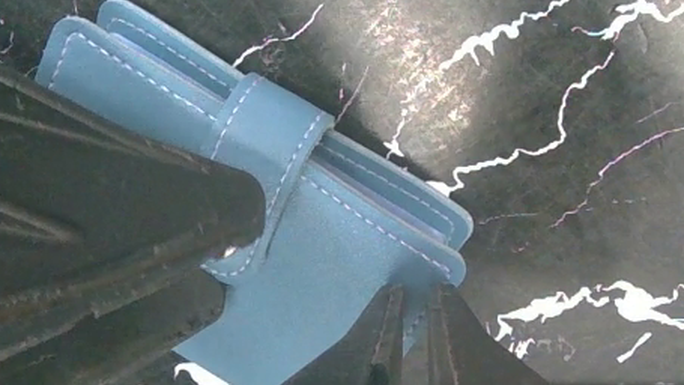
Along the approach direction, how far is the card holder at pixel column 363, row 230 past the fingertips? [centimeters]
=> 1.3cm
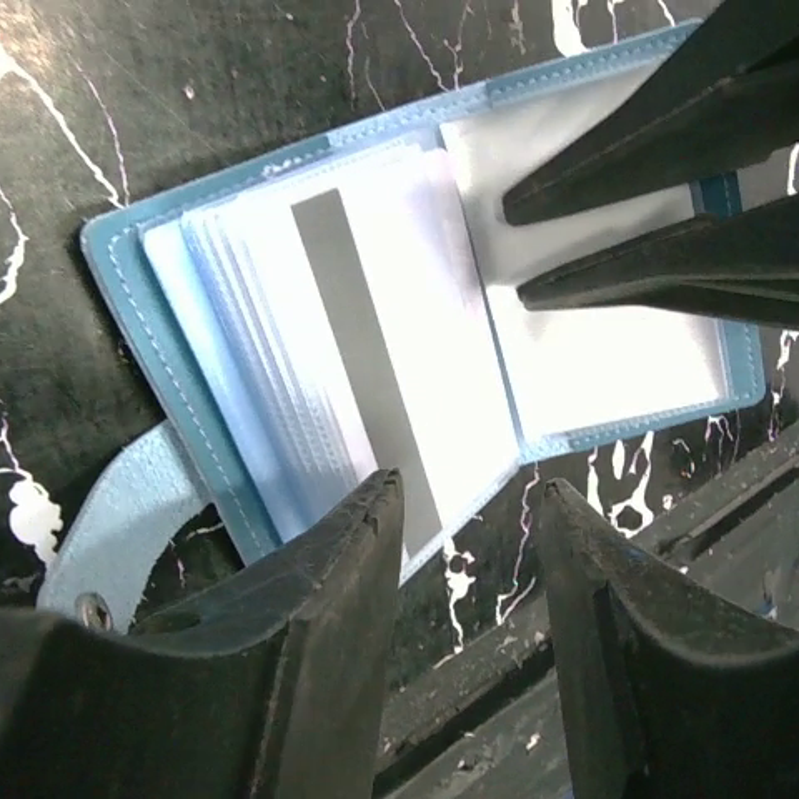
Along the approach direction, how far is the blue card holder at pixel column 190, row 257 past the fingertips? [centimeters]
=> 2.6cm
